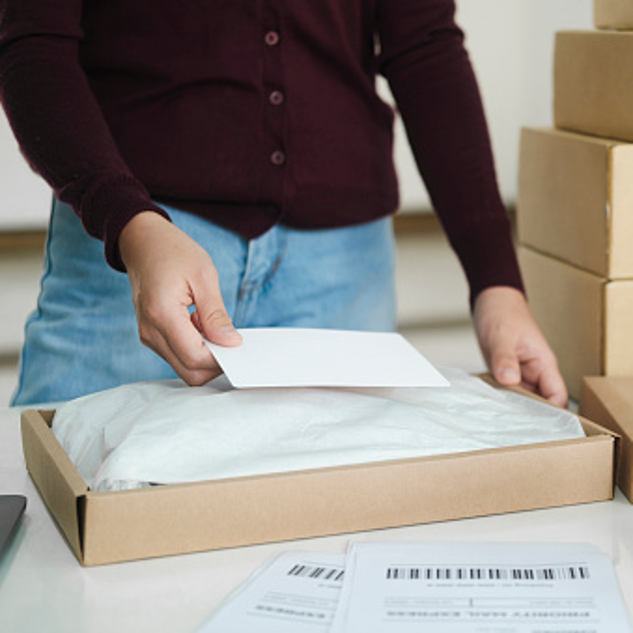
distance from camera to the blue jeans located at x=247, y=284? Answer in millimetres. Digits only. 1315
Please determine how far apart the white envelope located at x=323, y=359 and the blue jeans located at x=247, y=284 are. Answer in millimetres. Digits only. 315
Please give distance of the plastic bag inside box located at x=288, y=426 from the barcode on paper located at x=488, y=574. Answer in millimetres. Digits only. 173
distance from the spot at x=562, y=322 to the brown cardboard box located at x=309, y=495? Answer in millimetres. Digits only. 473
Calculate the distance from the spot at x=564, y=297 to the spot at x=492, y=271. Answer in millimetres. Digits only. 71
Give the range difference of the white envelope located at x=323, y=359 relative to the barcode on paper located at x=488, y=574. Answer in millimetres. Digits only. 138
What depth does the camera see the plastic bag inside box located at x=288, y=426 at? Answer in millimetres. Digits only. 977
